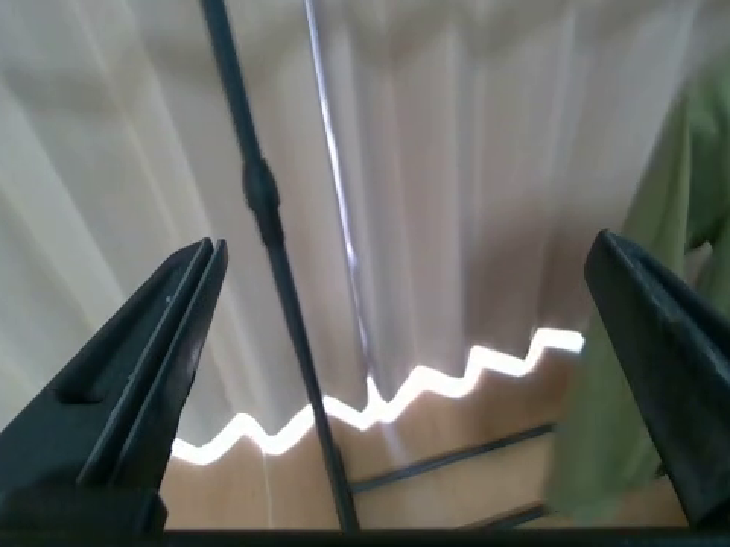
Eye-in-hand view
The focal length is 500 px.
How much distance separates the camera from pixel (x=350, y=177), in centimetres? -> It's 74.8 cm away.
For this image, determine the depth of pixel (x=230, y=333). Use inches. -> 35.3 in.
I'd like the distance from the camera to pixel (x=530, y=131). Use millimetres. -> Roughly 771 mm from the viewpoint.
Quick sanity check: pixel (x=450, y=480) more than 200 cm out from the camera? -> no
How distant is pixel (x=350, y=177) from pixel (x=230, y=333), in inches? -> The distance is about 14.5 in.
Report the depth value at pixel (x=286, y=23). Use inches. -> Pixel (x=286, y=23) sits about 23.0 in away.
